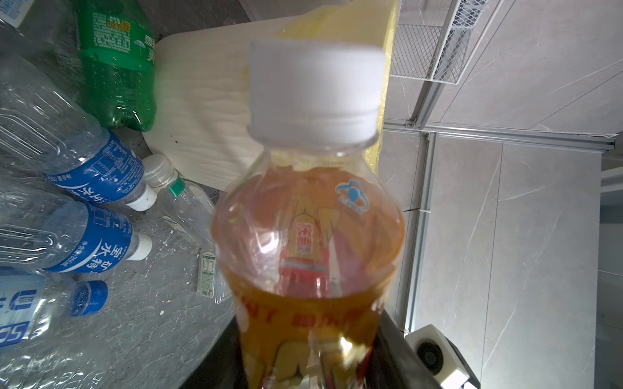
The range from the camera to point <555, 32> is 0.39 metres.
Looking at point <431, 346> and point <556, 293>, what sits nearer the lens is point <431, 346>.
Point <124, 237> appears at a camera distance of 0.24 metres.
